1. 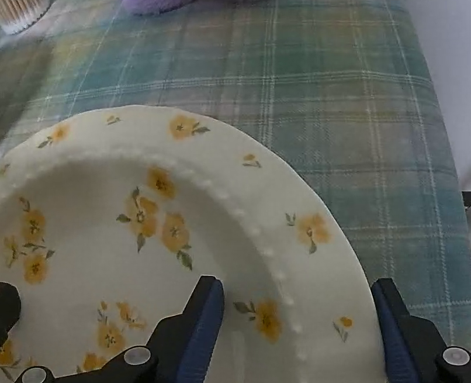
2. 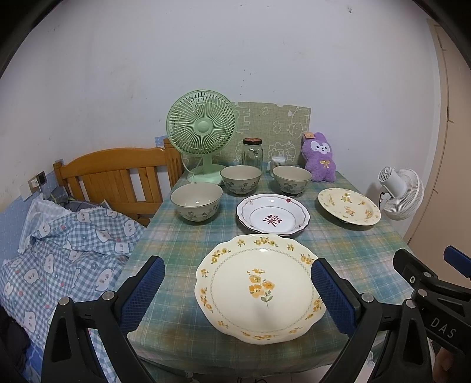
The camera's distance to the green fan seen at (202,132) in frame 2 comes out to 19.1 inches.
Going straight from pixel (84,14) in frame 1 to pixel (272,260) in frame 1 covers 10.0 inches.
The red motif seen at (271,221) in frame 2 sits 17.1 inches from the camera.
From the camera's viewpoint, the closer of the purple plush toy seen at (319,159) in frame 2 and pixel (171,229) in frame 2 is pixel (171,229) in frame 2.
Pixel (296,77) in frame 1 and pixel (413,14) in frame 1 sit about 11.5 inches from each other.
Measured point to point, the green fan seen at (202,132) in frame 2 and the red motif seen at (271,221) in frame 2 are 12.3 inches apart.
